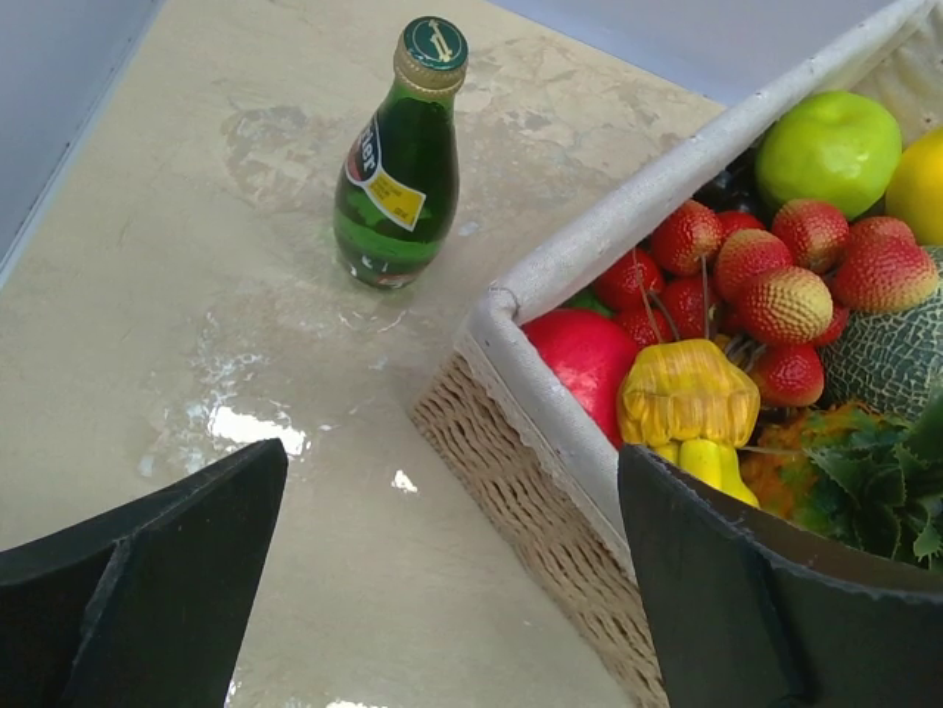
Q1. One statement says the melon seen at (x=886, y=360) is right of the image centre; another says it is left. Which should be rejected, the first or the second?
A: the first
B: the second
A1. B

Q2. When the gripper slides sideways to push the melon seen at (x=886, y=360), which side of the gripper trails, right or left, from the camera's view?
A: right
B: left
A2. B

